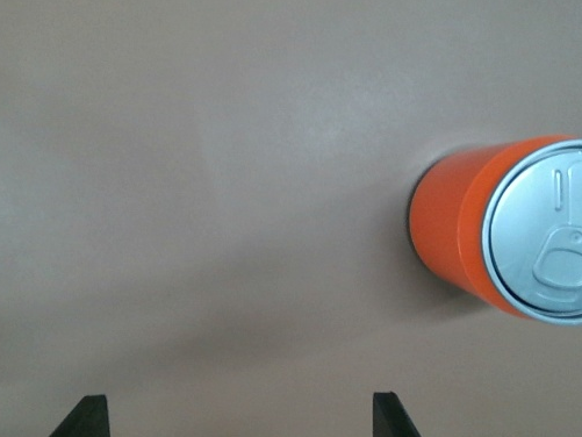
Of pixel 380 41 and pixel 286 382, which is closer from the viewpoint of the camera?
pixel 380 41

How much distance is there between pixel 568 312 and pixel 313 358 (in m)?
0.324

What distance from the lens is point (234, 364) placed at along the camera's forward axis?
2.041 feet

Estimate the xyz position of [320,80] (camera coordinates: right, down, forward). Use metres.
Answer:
(0.037, -0.177, 0.589)

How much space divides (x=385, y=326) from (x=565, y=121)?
1.164 ft

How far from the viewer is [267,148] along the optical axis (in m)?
0.595

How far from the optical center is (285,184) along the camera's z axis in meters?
0.600

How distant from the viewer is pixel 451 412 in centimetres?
63.3

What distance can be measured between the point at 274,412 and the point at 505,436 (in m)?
0.332

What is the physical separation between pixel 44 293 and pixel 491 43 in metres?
0.684

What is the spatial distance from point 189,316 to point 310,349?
174 mm

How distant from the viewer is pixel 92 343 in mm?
616

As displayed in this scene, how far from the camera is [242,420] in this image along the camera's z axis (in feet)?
2.066

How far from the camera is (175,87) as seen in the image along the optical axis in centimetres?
58.6

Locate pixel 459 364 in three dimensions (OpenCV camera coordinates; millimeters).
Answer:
(234, 204, 627)

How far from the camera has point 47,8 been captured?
57.4 cm

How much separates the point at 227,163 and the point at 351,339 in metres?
0.295

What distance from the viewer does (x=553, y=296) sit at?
41.3 centimetres

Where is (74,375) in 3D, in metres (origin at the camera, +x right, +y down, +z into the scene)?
(-0.310, 0.226, 0.620)

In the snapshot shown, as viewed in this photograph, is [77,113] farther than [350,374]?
No
